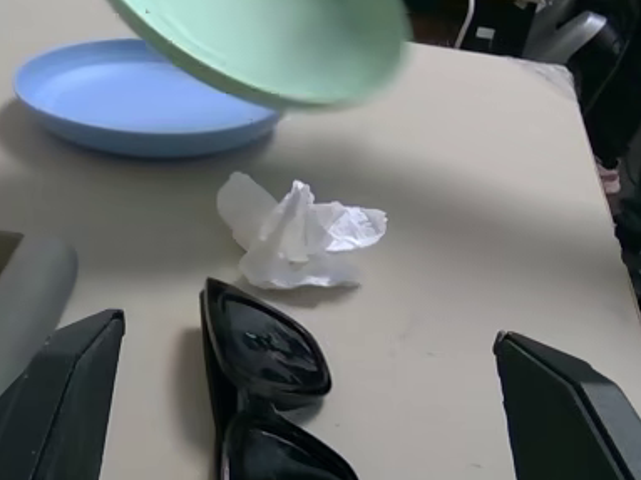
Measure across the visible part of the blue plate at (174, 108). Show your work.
True span ≈ 17.6 cm
Endpoints: (19, 70), (266, 131)
Span in the image = √((266 − 19)² + (131 − 70)²) = 254 px
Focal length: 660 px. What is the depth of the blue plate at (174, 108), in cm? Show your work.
Distance = focal length × true span / span in the image = 660 × 17.6 / 254 = 45.7 cm
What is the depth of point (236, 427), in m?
0.224
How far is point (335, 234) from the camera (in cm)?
32.1
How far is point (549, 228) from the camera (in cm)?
40.2
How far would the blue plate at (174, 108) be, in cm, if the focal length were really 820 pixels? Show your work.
Distance = focal length × true span / span in the image = 820 × 17.6 / 254 = 56.8 cm
